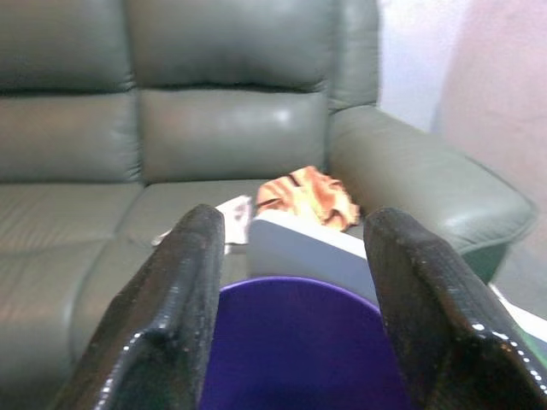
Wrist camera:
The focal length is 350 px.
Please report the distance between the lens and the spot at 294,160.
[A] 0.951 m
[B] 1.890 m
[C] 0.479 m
[A]
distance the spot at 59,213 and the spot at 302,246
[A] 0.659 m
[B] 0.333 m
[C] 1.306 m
[A]
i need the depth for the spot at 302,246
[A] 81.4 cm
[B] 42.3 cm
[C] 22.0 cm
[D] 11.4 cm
[B]
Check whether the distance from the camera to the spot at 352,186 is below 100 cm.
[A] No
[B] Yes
[B]
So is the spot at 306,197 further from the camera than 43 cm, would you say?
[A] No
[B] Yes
[B]
